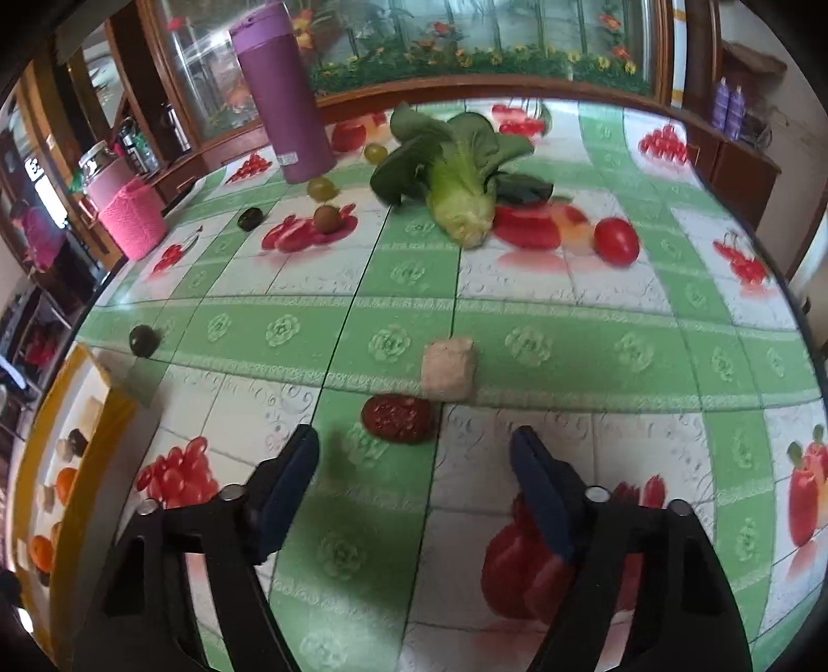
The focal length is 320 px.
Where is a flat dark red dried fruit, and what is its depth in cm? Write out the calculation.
Pixel: (398, 418)
Endpoints: (396, 443), (401, 394)
Span in the image = √((401 − 396)² + (443 − 394)²) = 49 px
Physical span ≈ 1.9 cm
Depth = focal length × physical span / span in the image = 320 × 1.9 / 49 = 12.4 cm
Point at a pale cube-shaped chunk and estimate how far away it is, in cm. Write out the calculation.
Pixel: (448, 368)
Endpoints: (448, 339), (448, 402)
Span in the image = 402 − 339 = 63 px
Physical span ≈ 2.5 cm
Depth = focal length × physical span / span in the image = 320 × 2.5 / 63 = 12.7 cm
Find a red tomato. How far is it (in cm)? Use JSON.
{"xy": [616, 241], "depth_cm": 15.4}
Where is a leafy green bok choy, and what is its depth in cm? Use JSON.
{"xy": [455, 171], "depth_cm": 17.9}
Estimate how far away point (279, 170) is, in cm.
35.8
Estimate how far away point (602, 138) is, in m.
0.26
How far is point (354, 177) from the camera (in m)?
0.29
